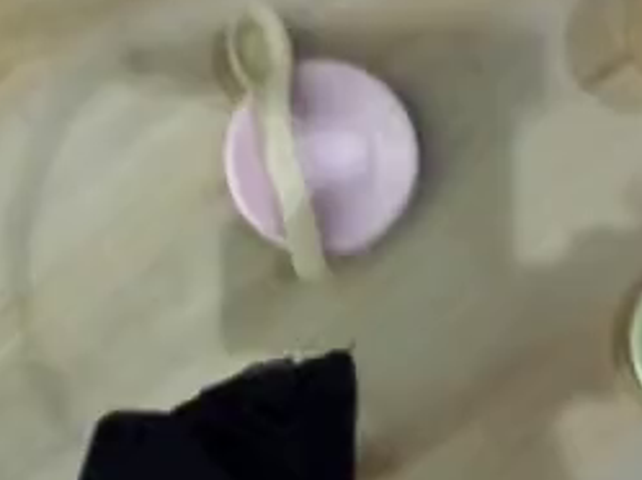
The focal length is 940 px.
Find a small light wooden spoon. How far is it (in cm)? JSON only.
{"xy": [259, 40], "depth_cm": 38.2}
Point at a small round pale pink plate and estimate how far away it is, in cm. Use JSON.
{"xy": [357, 138], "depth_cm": 39.1}
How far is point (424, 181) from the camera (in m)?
0.402
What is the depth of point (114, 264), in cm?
40.1
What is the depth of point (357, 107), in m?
0.388
